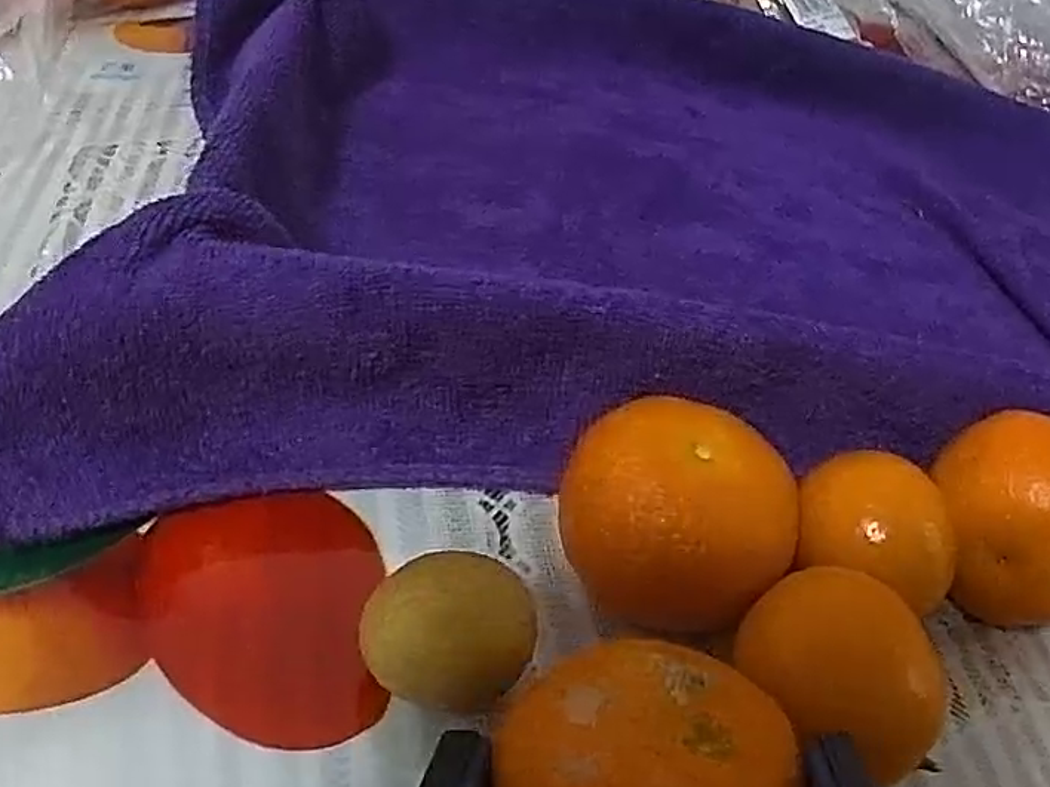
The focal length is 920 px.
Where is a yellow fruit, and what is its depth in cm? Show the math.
Pixel: (451, 623)
Opposite edges: (364, 608), (533, 650)
Span in the image = sqrt((533 - 364)^2 + (650 - 608)^2) = 174 px
Real span: about 2.5 cm
Depth = focal length * real span / span in the image = 920 * 2.5 / 174 = 13.2 cm
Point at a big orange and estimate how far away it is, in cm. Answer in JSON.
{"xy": [648, 777], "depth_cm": 10.1}
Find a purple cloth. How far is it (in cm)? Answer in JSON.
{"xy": [476, 208], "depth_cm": 21.8}
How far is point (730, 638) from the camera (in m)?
0.151
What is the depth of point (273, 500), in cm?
14.9
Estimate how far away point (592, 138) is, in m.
0.261
